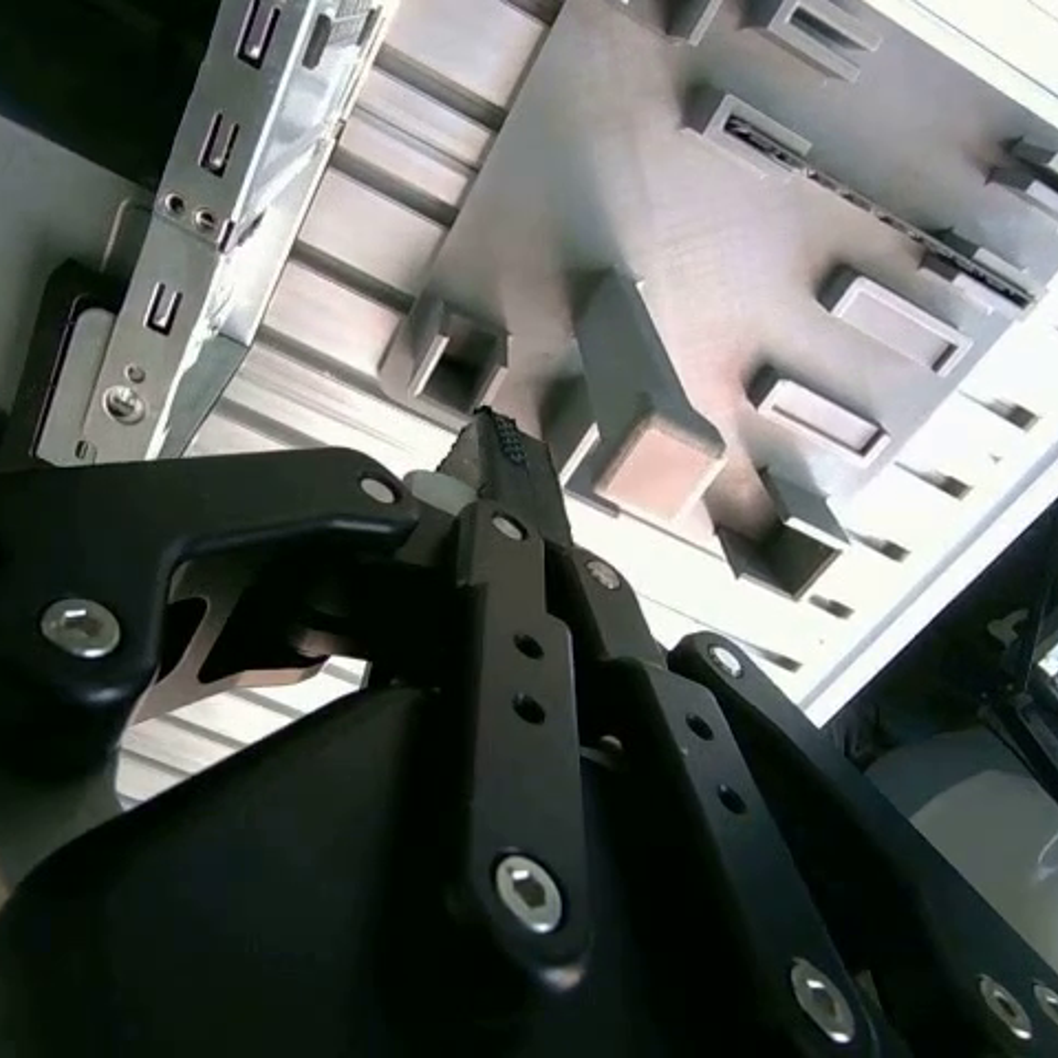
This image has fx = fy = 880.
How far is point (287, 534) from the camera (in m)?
0.10
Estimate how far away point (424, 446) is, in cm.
39.7
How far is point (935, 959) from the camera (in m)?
0.08
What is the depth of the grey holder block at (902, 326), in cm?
35.4
